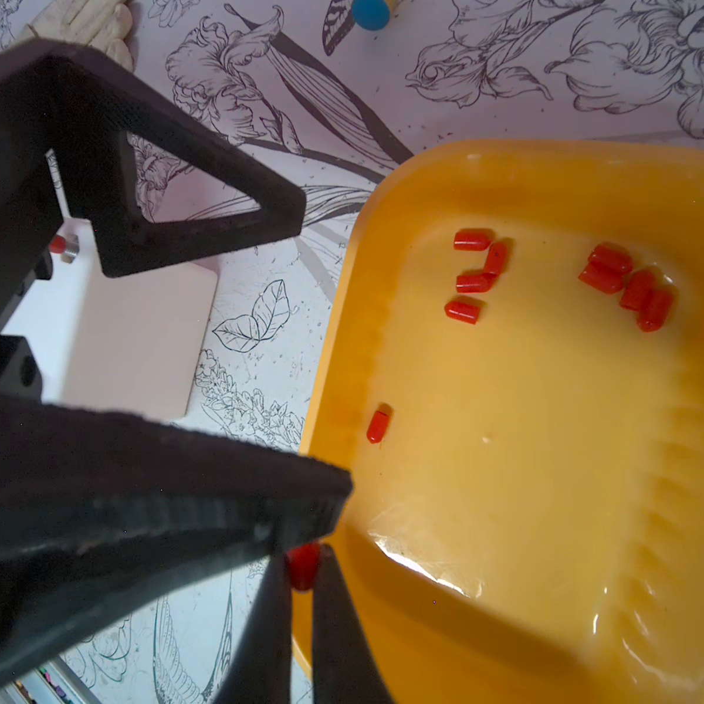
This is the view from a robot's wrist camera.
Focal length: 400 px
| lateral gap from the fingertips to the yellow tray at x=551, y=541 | Right by 12.9 centimetres |
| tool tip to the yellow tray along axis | 7.9 centimetres |
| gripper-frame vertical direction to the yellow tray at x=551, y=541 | Down |
